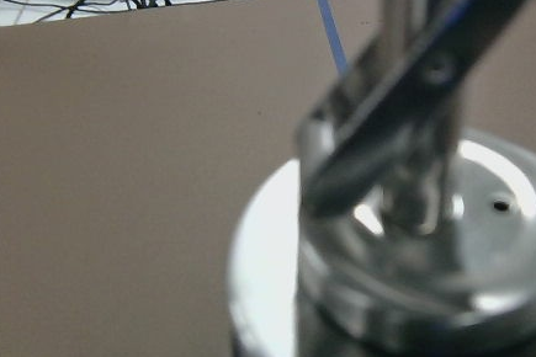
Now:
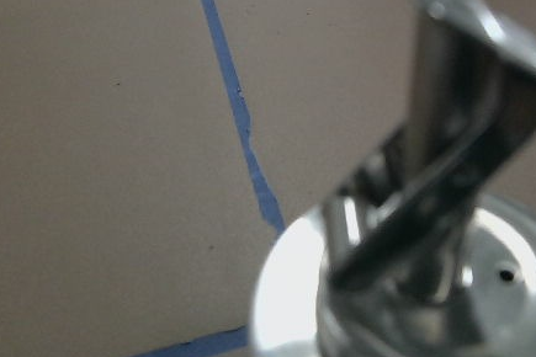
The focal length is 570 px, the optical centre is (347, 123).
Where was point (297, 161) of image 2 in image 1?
hidden
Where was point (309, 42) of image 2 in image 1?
hidden
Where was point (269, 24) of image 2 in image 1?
hidden
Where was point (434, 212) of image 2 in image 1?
moved
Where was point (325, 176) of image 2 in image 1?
hidden
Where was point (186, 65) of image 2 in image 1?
[316, 97]
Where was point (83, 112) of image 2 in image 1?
[231, 138]
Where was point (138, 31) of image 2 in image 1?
[273, 63]
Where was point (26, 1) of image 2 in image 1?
[177, 33]
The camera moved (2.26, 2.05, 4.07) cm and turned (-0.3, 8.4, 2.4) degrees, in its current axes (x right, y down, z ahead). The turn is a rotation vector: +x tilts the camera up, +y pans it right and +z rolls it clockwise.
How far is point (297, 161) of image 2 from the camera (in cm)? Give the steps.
In image 1: hidden, so can't triangulate
Depth by eye ≈ 33.6 cm
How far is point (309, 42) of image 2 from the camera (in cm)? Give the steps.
In image 1: hidden, so can't triangulate
Depth by eye ≈ 43.6 cm
